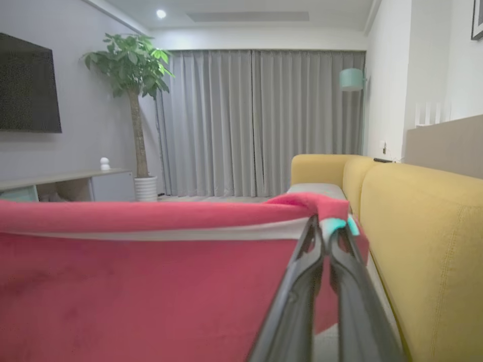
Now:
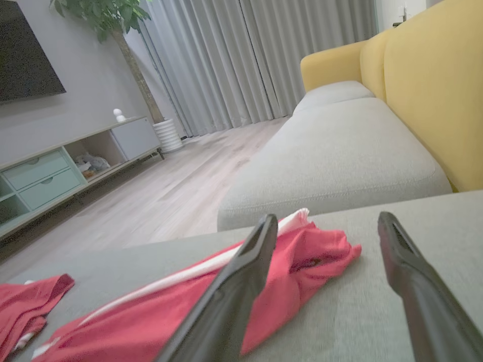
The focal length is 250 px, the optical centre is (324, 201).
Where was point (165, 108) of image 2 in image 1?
[153, 165]
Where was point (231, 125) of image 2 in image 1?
[212, 193]
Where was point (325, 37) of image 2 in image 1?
[318, 141]
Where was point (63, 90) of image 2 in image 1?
[59, 130]
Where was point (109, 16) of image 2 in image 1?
[131, 78]
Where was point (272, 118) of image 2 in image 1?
[254, 196]
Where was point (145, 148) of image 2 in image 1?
[118, 198]
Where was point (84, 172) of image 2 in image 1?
hidden
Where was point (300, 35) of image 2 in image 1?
[297, 135]
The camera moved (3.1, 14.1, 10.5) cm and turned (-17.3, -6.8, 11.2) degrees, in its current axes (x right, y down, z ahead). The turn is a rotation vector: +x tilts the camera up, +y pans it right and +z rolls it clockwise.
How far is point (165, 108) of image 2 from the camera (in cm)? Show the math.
Same point in image 1: (153, 165)
Lens distortion: small
With the camera's turn undone = (153, 165) rotated by (17.3, 6.8, -11.2) degrees = (173, 121)
Shift in y = 121 − 108 = 13 px
Pixels from centre = 121 − 201 = -80 px
Depth = (focal length × move down − pixels from centre × move ahead) / shift = (250 × 14.1 − (-80) × 10.5) / 13 = (3525 − (-840)) / 13 = 4365 / 13 = 335.8 cm
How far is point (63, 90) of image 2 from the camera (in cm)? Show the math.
Same point in image 1: (59, 130)
Lens distortion: too large to triangulate
Estimated depth ≈ 202.2 cm
